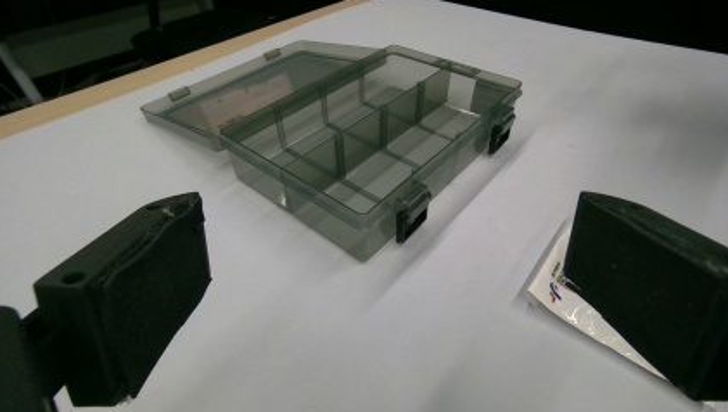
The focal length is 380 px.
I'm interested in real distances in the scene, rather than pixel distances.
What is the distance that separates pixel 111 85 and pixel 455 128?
1.294 ft

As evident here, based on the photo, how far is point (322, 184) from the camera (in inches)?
10.21

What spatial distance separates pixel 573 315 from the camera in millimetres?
189

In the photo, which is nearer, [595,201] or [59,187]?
[595,201]

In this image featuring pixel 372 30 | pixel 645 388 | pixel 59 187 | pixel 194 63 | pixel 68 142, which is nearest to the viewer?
pixel 645 388

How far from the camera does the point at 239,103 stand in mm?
350

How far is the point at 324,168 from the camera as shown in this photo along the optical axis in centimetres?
25.4

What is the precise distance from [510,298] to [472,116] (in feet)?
0.615

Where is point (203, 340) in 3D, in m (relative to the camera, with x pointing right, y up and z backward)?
(-0.079, -0.066, -0.184)

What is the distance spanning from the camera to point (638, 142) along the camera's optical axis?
0.307 metres

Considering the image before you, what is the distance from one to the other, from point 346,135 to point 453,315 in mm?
134

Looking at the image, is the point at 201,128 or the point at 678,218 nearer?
the point at 678,218

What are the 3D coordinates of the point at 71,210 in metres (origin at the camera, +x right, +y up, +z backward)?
(-0.199, -0.003, -0.252)

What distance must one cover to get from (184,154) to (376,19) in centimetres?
36.4

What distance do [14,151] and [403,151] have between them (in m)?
0.317

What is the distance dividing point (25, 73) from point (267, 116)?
4.755 ft

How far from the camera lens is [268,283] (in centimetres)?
20.9

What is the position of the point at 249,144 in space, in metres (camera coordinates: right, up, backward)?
(-0.083, 0.045, -0.273)

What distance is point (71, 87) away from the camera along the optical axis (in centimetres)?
154.6

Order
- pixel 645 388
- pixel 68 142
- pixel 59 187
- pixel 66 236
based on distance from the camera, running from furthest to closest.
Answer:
pixel 68 142 → pixel 59 187 → pixel 66 236 → pixel 645 388

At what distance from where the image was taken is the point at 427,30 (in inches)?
19.70

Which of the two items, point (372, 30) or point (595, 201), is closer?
point (595, 201)

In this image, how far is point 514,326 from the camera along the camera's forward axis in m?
0.189
